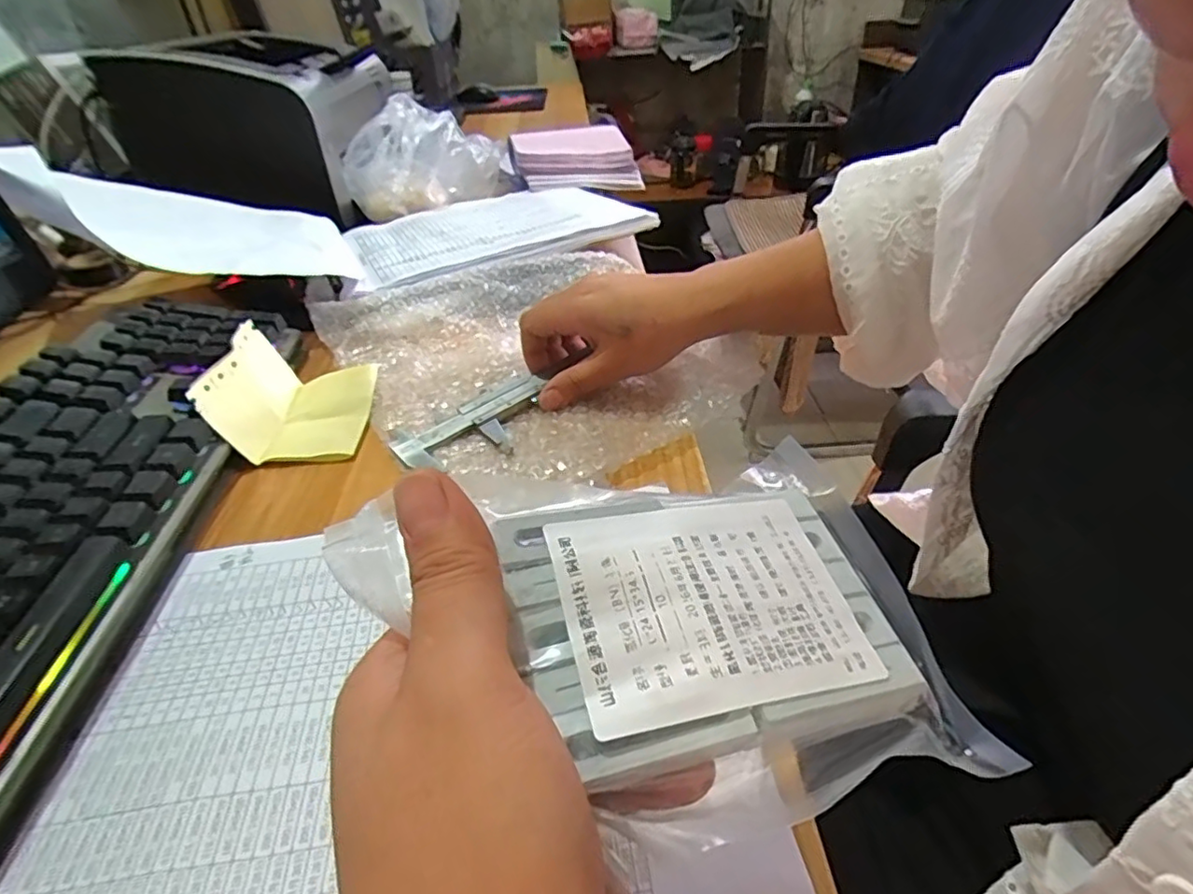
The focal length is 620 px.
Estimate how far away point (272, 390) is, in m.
0.374
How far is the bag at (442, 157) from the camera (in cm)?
73.5
